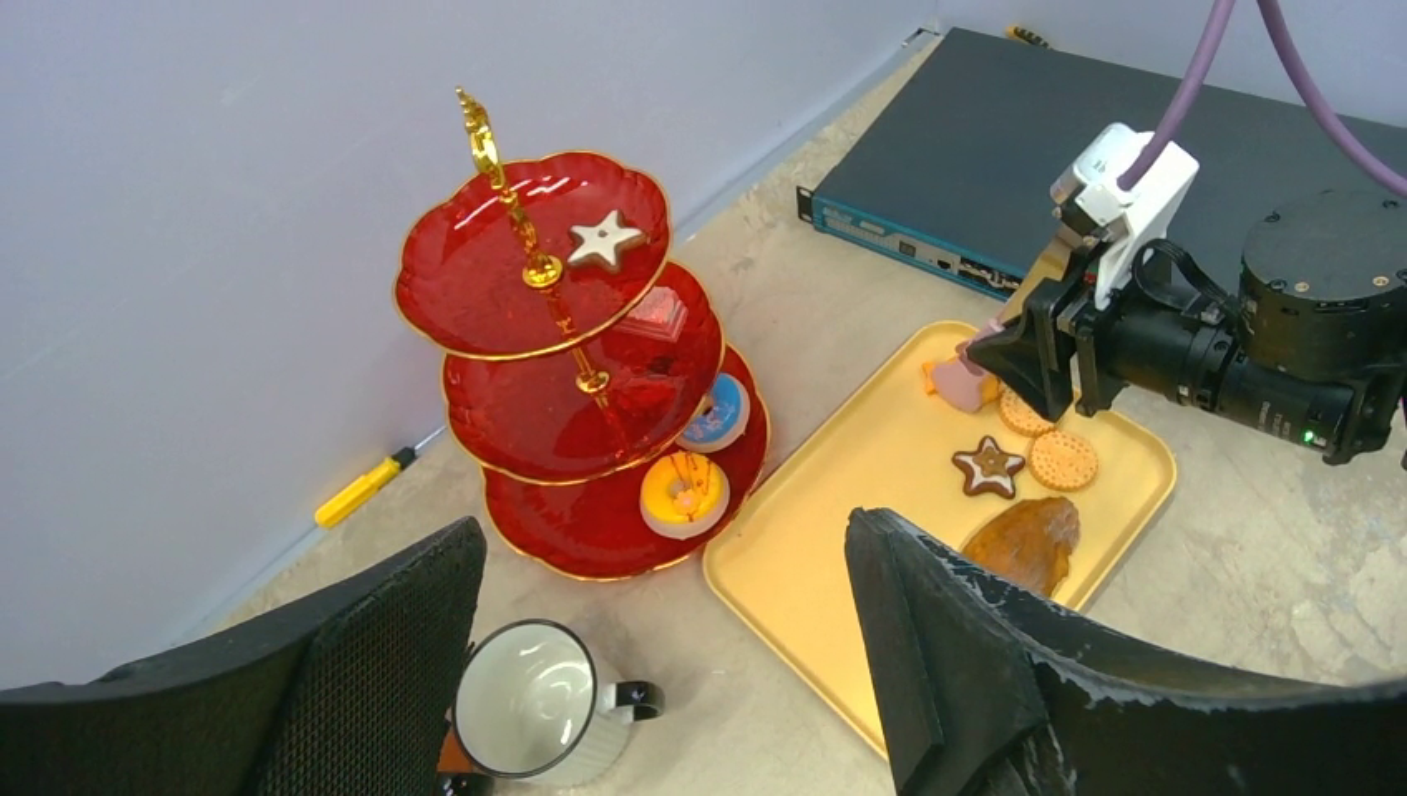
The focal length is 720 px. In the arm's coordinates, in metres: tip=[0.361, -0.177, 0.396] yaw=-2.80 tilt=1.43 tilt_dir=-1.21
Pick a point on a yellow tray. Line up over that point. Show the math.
Yellow tray: at (871, 463)
Where the gripper would land: (800, 769)
Error right in the picture ≈ 0.071 m
Error up in the picture ≈ 0.212 m
Picture right, in the arm's axes = (cos(yaw), sin(yaw)) = (cos(-2.80), sin(-2.80)) = (-0.942, -0.335)
Picture up, in the arm's axes = (-sin(yaw), cos(yaw)) = (0.335, -0.942)
Move = error right · picture right + error up · picture up = 0.071 · (-0.942, -0.335) + 0.212 · (0.335, -0.942) = (0.004, -0.223) m
New position = tip + move = (0.361, -0.177) + (0.004, -0.223) = (0.365, -0.400) m
Length of the move = √(0.004² + (-0.223)²) = 0.223 m
Lined up before the move (within 0.02 m)? 0.223 ≥ 0.02, so no
